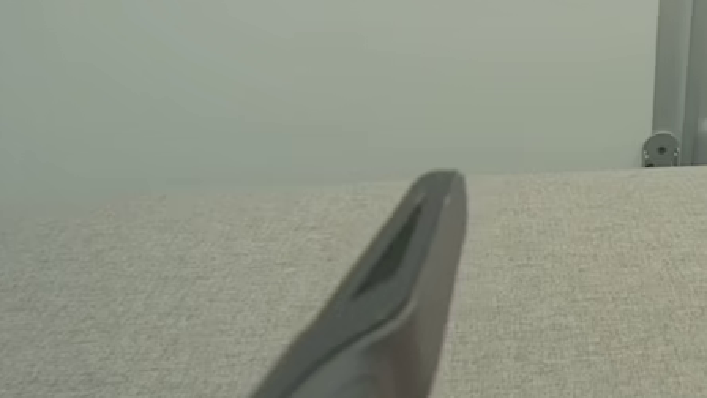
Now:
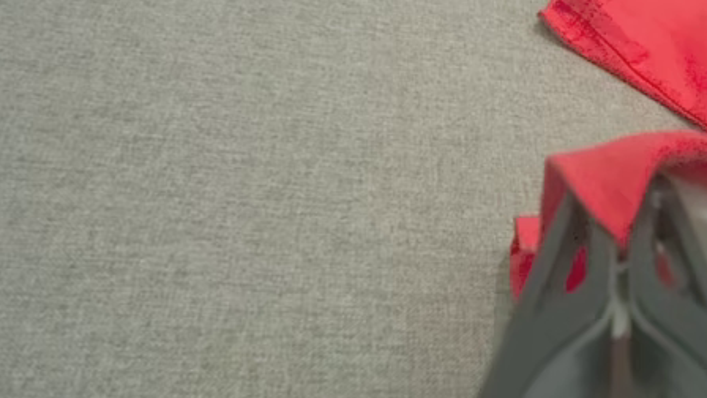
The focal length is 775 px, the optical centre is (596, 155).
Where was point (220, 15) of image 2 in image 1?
[449, 374]
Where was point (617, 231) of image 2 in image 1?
moved
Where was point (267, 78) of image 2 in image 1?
out of view
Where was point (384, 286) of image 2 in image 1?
out of view
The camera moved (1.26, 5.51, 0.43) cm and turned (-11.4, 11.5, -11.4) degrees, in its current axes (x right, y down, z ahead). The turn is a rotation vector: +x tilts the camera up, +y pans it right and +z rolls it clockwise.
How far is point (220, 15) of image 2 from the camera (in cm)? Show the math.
Same point in image 1: (449, 374)
Lens distortion: small
With the camera's turn undone = (449, 374) rotated by (11.4, -11.5, 11.4) degrees = (260, 174)
Shift in y = 174 - 15 = 159 px
Pixels from centre = 174 - 155 = 19 px
Depth = (focal length × move down - pixels from centre × move ahead) / shift = (775 × 5.51 - 19 × 0.43) / 159 = (4270.25 - 8.17) / 159 = 4262.08 / 159 = 26.8 cm
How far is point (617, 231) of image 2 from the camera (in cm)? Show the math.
Same point in image 1: it moved, so can't triangulate
Estimated depth ≈ 9.1 cm
